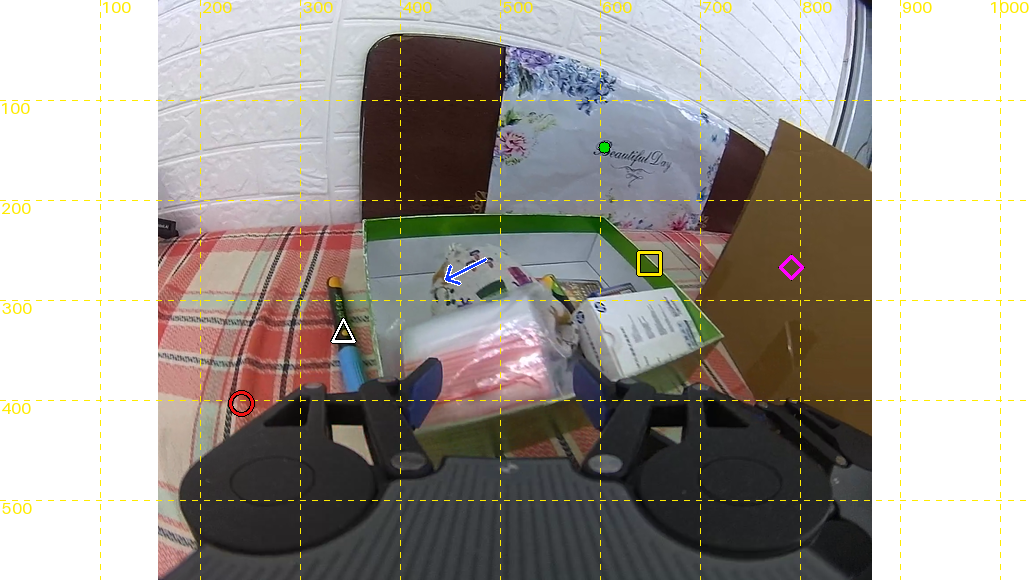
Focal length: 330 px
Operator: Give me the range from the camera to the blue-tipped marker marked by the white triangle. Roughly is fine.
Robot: Approx. 0.25 m
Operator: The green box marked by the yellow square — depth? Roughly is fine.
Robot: Approx. 0.33 m
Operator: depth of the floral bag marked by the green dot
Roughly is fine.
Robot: Approx. 0.45 m
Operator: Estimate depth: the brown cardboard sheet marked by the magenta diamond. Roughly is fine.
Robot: Approx. 0.25 m
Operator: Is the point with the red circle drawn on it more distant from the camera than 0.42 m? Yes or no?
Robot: No
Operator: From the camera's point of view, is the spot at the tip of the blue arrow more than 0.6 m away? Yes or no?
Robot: No
